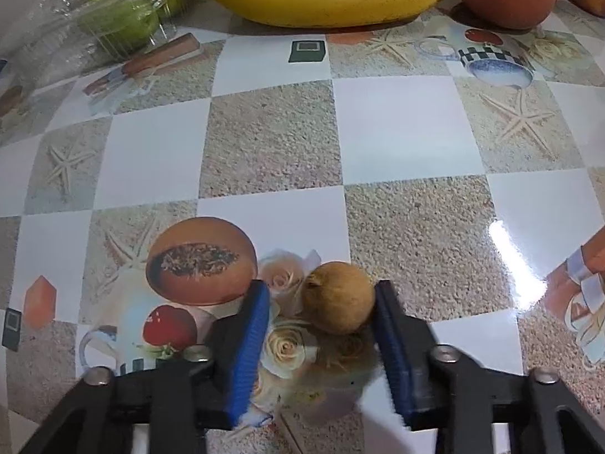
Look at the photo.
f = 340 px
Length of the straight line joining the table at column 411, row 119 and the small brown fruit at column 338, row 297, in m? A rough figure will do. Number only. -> 0.10
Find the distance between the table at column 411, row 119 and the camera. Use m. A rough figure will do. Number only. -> 0.16
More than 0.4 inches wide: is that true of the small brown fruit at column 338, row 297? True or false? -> True.
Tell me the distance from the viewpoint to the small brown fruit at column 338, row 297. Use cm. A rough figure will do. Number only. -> 11
